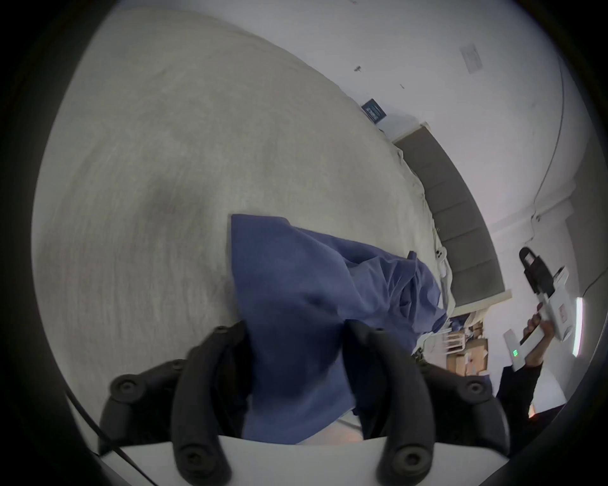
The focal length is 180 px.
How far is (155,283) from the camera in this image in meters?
0.07

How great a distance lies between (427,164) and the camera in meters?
0.85

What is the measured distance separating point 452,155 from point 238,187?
6.497ft

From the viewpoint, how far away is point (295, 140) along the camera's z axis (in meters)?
0.20

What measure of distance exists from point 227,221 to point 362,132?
1.881 feet

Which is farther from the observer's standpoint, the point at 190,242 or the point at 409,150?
the point at 409,150

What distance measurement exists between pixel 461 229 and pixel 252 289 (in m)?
0.98

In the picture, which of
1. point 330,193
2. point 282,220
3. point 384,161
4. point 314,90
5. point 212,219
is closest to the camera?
point 212,219

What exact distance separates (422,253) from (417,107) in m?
1.11

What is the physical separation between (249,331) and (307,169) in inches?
6.98

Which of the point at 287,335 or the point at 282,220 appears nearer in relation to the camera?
the point at 287,335

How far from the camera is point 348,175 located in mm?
278

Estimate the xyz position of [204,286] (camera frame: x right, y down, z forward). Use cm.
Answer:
(-5.8, 2.5, 9.1)

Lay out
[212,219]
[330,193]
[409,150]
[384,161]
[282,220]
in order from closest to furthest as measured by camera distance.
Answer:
[212,219] < [282,220] < [330,193] < [384,161] < [409,150]

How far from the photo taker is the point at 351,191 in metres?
0.27

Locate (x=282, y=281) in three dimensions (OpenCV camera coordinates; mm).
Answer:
(-15, 25, 117)

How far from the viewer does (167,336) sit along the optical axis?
0.07 metres

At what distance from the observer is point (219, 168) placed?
12.1 centimetres

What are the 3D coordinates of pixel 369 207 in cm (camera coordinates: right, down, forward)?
(11.4, -6.4, 29.8)

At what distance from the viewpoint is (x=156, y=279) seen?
73mm

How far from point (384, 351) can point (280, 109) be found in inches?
11.31

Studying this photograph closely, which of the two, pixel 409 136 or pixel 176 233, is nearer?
pixel 176 233

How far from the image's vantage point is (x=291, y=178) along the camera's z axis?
0.575ft
